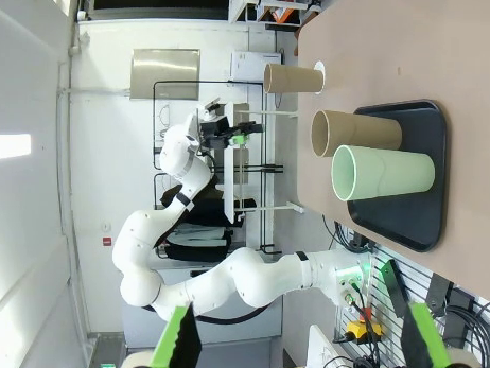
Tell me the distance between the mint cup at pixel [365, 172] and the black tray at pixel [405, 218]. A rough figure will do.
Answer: approximately 20 centimeters
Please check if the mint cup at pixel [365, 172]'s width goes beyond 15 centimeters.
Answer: no
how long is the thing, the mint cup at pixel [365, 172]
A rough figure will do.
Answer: approximately 18 centimeters
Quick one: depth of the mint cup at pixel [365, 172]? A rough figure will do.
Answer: approximately 55 centimeters
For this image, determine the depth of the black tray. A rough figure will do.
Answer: approximately 69 centimeters
